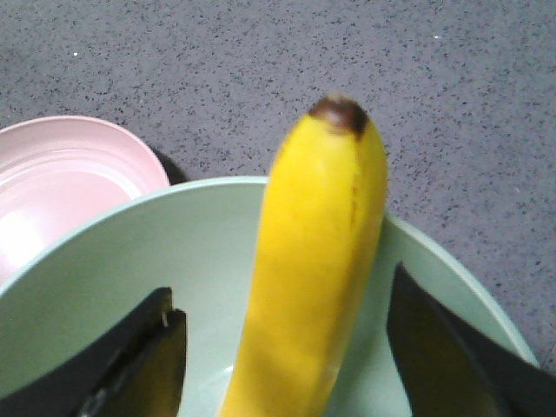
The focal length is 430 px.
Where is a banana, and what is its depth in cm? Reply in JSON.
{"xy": [325, 193], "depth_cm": 11.3}
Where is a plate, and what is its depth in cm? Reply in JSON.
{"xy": [70, 167], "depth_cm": 29.8}
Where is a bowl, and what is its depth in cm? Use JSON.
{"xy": [186, 236], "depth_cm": 17.8}
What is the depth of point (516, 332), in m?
0.13
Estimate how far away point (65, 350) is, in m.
0.18
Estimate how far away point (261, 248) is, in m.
0.13
